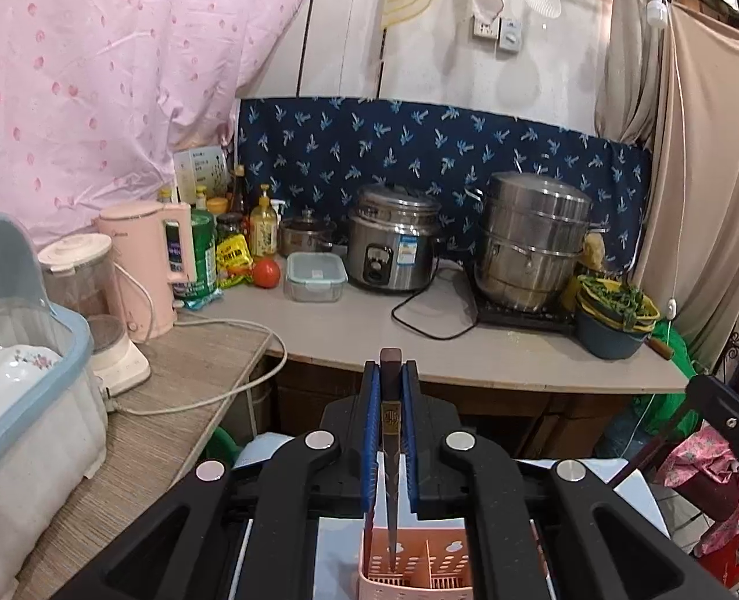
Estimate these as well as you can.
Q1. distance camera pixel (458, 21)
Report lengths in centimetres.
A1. 92.8

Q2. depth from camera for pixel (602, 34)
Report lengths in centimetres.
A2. 84.7

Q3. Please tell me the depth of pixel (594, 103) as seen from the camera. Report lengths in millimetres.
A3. 983

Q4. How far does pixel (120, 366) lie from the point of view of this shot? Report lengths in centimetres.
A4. 48.4

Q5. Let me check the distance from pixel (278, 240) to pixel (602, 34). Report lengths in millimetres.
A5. 1440

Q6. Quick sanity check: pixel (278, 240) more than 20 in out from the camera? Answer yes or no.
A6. Yes

